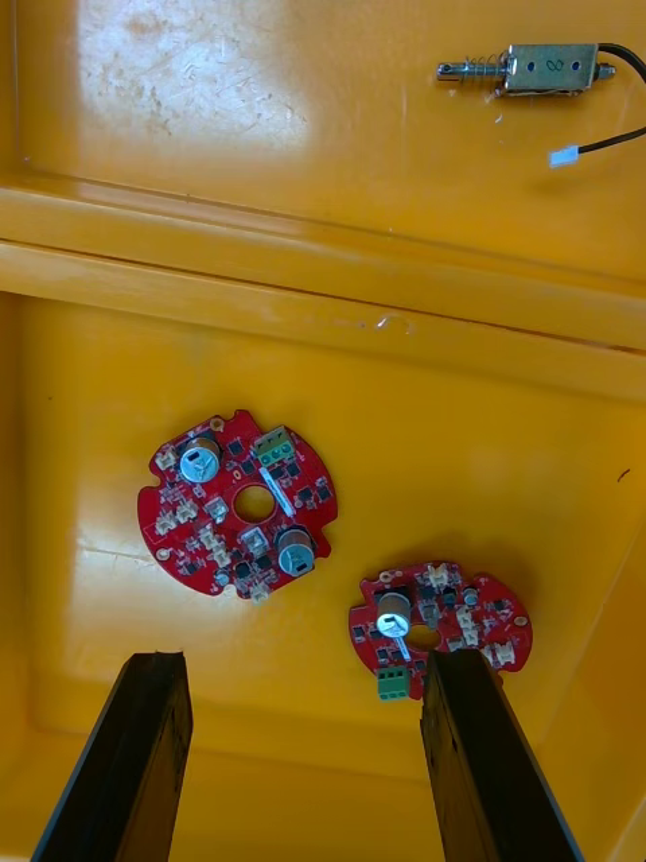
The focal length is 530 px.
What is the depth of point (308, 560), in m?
0.242
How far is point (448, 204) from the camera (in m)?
0.209
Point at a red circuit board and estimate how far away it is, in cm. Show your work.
Location: (182, 528)
Edge pixels: (156, 558), (316, 456)
Span in pixels = sqrt((316 - 156)**2 + (558 - 456)**2) = 190 px
Real span ~ 9.1 cm
Distance = focal length * real span / span in pixels = 530 * 9.1 / 190 = 25.4 cm
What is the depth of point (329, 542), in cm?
26.4
